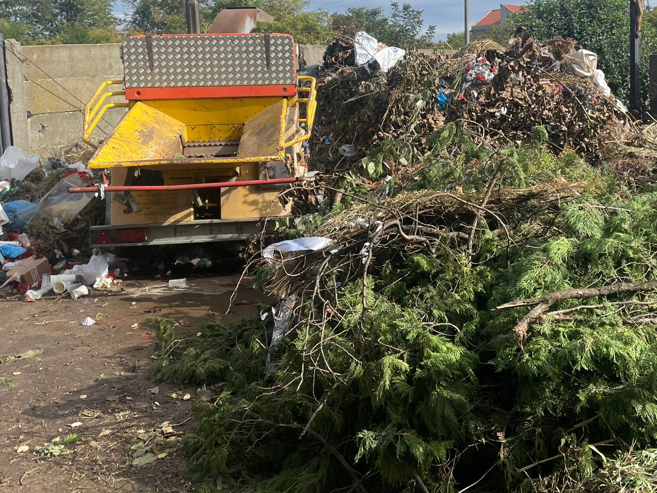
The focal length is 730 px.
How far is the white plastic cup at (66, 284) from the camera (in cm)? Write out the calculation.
Edges: (49, 281), (79, 281)
Real size: about 28.3 cm
Apparent size = 79 - 49 = 30 px
Depth = focal length * real size / apparent size = 730 * 28.3 / 30 = 688.6 cm
